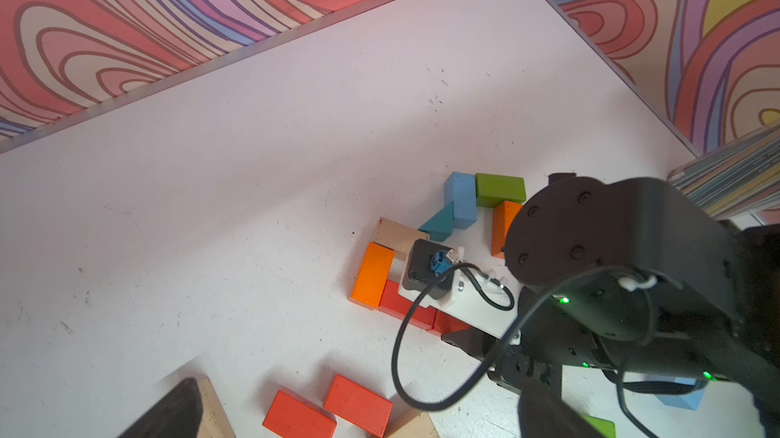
Compute the x-y correction (gripper frame, no approach) needed to point the gripper at the plain block near [351, 401].
A: 0.003 meters to the left; 0.184 meters up
B: 0.003 meters to the left; 0.184 meters down
B

What's the forward offset of the plain block near [351, 401] from the fingertips along the tool axis?
A: 0.783 meters
B: 0.424 meters
C: 0.124 meters
D: 0.230 meters
C

sideways offset the orange brick near [380, 257] vs gripper
A: 0.027 meters to the right
B: 0.027 meters to the left
A

In the direction the gripper is pointing, how far off is the orange brick near [380, 257]?
A: 0.219 meters
B: 0.135 meters
A

